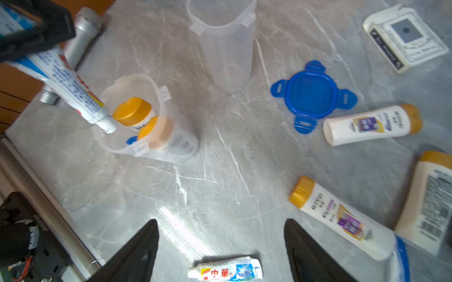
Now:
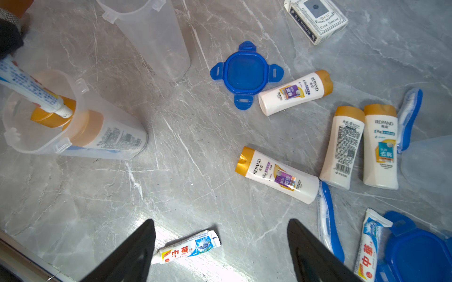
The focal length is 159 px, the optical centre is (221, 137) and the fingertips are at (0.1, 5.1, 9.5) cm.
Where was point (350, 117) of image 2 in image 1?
[445, 167]
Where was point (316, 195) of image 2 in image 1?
[389, 253]
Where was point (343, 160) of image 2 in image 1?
[433, 219]
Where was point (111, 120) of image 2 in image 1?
[178, 128]
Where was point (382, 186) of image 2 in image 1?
out of view
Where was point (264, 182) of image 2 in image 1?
[323, 220]
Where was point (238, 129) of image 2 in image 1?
[296, 154]
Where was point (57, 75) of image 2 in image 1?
[143, 79]
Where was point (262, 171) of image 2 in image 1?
[323, 208]
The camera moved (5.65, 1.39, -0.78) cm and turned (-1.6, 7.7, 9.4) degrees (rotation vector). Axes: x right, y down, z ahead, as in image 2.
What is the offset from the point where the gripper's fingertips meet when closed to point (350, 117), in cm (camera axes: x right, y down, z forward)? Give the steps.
Match in image 1: (445, 167)
Lens distortion: small
With the camera's turn undone = (445, 167) rotated by (1.6, -7.7, -9.4) degrees = (392, 129)
Parallax in x = 392 - 350 = 42 px
Pixels from centre = 392 - 221 = 171 px
Depth = (focal length * move right - pixels from centre * move ahead) / parallax = (159 * 5.65 - 171 * (-0.78)) / 42 = (898.35 - (-133.38)) / 42 = 1031.73 / 42 = 24.6 cm
Right of the camera ≈ 20.2 cm
Down from the camera ≈ -2.8 cm
Offset = (right, down, depth) - fingertips = (20.2, -2.8, 24.6) - (0.1, 5.1, 9.5) = (20.1, -7.9, 15.1) cm
Between the fingers? no
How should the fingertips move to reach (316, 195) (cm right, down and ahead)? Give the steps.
Match in image 1: (389, 253)
Lens distortion: small
With the camera's turn undone = (389, 253) rotated by (1.6, -7.7, -9.4) degrees = (360, 210)
Parallax in x = 360 - 316 = 44 px
Pixels from centre = 360 - 221 = 139 px
Depth = (focal length * move right - pixels from centre * move ahead) / parallax = (159 * 5.65 - 139 * (-0.78)) / 44 = (898.35 - (-108.42)) / 44 = 1006.77 / 44 = 22.9 cm
Right of the camera ≈ 13.7 cm
Down from the camera ≈ 7.9 cm
Offset = (right, down, depth) - fingertips = (13.7, 7.9, 22.9) - (0.1, 5.1, 9.5) = (13.6, 2.8, 13.4) cm
Between the fingers? no
